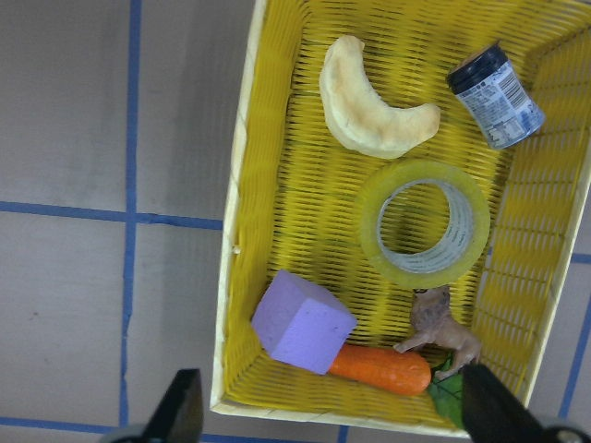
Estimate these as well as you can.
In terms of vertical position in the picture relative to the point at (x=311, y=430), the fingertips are further up.
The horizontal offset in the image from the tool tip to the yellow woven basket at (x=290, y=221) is 2.1 cm left.
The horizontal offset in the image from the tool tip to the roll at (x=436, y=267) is 10.8 cm right.
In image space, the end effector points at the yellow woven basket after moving up.
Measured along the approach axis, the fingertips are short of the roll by 21.7 cm.
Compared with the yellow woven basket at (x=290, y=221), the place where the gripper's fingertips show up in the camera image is lower.
